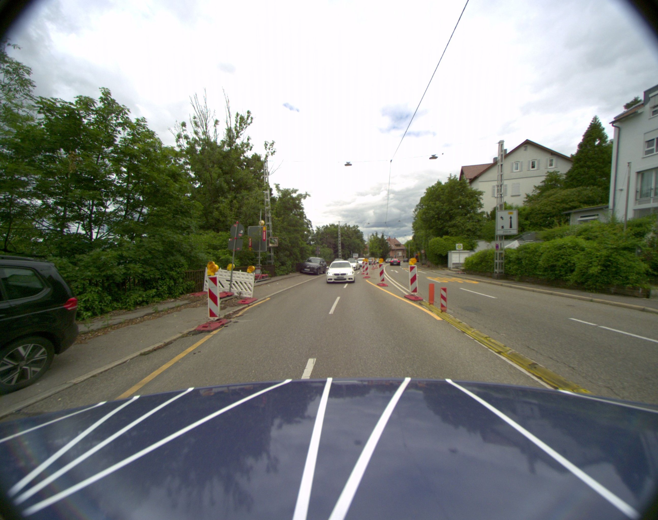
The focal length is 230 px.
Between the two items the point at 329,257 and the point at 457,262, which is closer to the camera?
the point at 457,262

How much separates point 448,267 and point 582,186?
17.3m

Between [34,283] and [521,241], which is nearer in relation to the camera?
[34,283]

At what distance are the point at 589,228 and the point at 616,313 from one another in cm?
1279

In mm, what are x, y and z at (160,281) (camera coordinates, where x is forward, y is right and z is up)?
(7717, -5683, -639)

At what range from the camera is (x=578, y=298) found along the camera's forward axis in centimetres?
900

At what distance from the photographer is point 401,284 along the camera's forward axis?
48.4 feet

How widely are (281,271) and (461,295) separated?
42.9ft

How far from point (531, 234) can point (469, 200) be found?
7814 mm

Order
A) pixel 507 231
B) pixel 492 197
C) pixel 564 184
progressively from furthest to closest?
pixel 492 197 > pixel 564 184 > pixel 507 231

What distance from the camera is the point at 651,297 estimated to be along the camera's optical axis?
891 cm

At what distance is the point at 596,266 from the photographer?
9.17 m

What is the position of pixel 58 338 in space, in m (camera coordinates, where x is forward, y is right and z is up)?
(3.22, -3.78, -1.06)

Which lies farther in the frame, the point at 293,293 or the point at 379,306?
the point at 293,293

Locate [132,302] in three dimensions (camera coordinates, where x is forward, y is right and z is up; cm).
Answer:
(648, -554, -112)

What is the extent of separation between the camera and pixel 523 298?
32.1 ft

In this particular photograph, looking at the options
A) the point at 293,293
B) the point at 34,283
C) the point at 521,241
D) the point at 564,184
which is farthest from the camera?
the point at 564,184

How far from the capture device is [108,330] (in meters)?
4.99

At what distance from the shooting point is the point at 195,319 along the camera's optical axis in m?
6.59

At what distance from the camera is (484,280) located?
53.3ft

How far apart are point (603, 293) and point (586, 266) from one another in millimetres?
1160

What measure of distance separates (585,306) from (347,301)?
8440 mm

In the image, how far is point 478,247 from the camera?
91.0 ft
